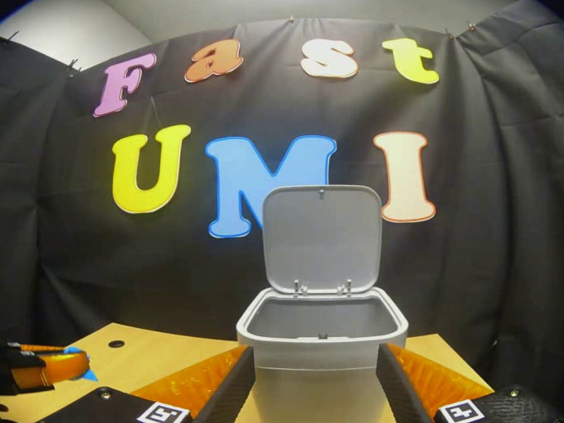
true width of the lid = 7.8in
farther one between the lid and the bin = the lid
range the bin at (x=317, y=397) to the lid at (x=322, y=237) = 10.8in
